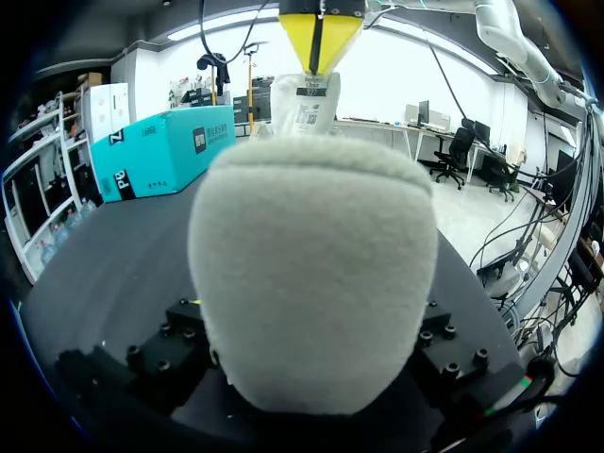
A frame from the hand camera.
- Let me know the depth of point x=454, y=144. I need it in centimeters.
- 201.3 centimeters.
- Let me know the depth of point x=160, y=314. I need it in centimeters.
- 11.5 centimeters.
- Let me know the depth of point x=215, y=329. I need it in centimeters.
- 4.6 centimeters.
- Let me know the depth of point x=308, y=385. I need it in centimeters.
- 4.4 centimeters.
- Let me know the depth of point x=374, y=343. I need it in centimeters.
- 4.2 centimeters.
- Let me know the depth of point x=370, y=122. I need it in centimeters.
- 237.0 centimeters.
